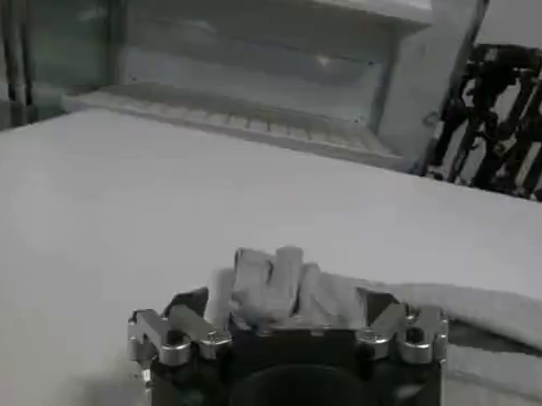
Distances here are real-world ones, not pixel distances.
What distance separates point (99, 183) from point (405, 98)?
92.0 centimetres

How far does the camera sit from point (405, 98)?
104.8 centimetres

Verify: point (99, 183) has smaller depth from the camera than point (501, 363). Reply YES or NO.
NO

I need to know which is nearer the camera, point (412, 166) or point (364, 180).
point (364, 180)

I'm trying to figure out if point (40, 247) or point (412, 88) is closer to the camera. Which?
point (40, 247)

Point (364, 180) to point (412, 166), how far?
42.4 centimetres

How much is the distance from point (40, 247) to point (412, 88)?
99.6 centimetres

